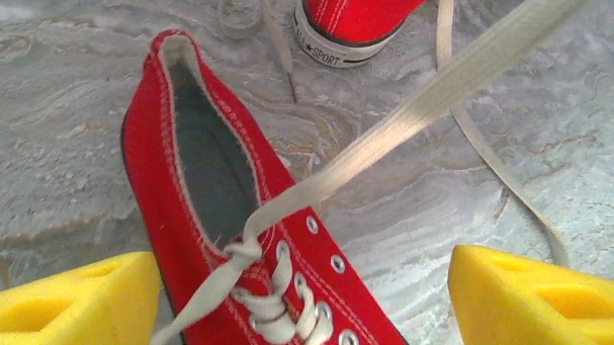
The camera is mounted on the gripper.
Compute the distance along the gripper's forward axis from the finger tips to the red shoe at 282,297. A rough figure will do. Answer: 3 cm.
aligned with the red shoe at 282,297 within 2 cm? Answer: No.
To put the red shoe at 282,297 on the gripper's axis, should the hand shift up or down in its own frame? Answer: Down.
